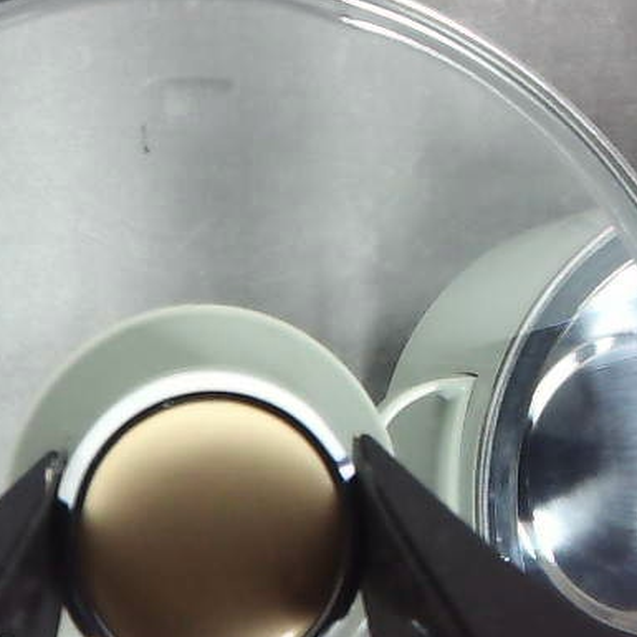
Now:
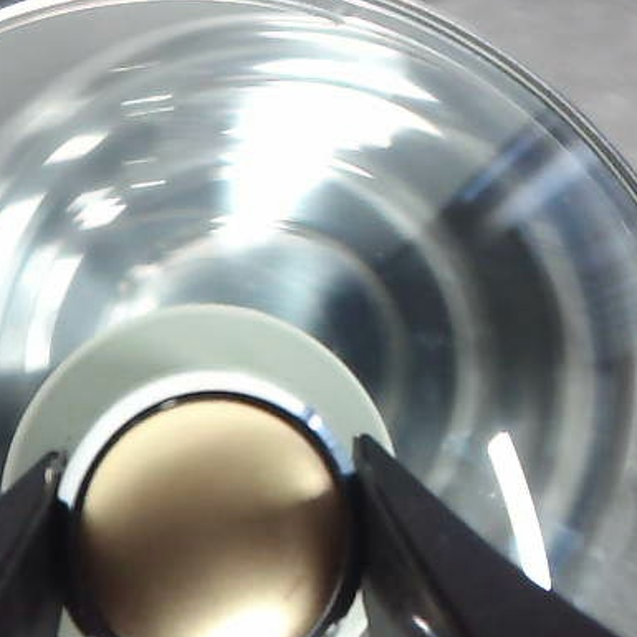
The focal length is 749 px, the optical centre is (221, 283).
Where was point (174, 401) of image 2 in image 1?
moved
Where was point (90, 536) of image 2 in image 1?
on the gripper
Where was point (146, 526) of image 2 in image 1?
moved
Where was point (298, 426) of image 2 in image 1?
moved
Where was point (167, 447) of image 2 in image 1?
moved
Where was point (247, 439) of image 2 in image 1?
moved
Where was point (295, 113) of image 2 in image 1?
out of view
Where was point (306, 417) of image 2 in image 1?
moved
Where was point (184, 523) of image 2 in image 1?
moved
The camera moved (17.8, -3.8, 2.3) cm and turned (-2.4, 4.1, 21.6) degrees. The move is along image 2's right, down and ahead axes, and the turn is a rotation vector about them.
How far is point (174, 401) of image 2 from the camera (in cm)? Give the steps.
Same point in image 1: it moved, so can't triangulate
Estimated depth ≈ 11.2 cm
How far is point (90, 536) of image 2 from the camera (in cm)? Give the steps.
Same point in image 1: it moves with the camera, so can't triangulate
Estimated depth ≈ 10.5 cm
